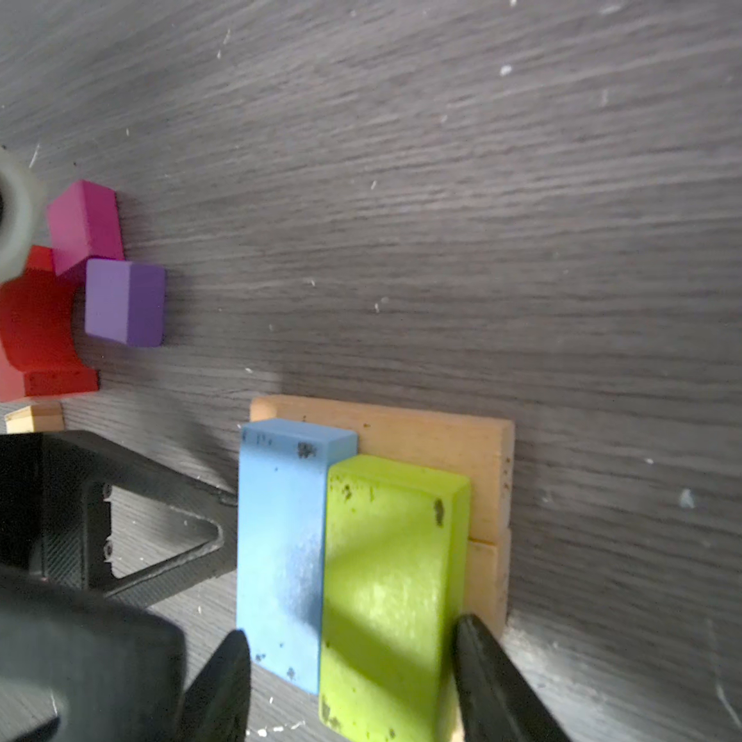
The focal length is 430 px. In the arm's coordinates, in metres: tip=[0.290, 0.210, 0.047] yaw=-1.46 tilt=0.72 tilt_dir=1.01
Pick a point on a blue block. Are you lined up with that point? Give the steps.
Blue block: pixel (288, 452)
Spot straight below the gripper: (357, 626)
Error right in the picture ≈ -0.020 m
Error up in the picture ≈ 0.035 m
Picture right, in the arm's axes = (cos(yaw), sin(yaw)) = (cos(-1.46), sin(-1.46)) = (0.111, -0.994)
Picture up, in the arm's axes = (-sin(yaw), cos(yaw)) = (0.994, 0.111)
Move = error right × picture right + error up × picture up = -0.020 × (0.111, -0.994) + 0.035 × (0.994, 0.111) = (0.033, 0.024) m
Goal = tip + move = (0.290, 0.210) + (0.033, 0.024) = (0.323, 0.234) m
Distance to move = √(0.033² + 0.024²) = 0.041 m
Lined up (within 0.02 m)? 0.041 ≥ 0.02, so no
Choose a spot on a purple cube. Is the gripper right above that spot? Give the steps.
Purple cube: pixel (125, 286)
Spot straight below the gripper: (357, 626)
Error right in the picture ≈ -0.107 m
Error up in the picture ≈ 0.082 m
Picture right, in the arm's axes = (cos(yaw), sin(yaw)) = (cos(-1.46), sin(-1.46)) = (0.111, -0.994)
Picture up, in the arm's axes = (-sin(yaw), cos(yaw)) = (0.994, 0.111)
Move = error right × picture right + error up × picture up = -0.107 × (0.111, -0.994) + 0.082 × (0.994, 0.111) = (0.070, 0.115) m
Goal = tip + move = (0.290, 0.210) + (0.070, 0.115) = (0.360, 0.325) m
Distance to move = √(0.070² + 0.115²) = 0.135 m
Lined up (within 0.02 m)? 0.135 ≥ 0.02, so no
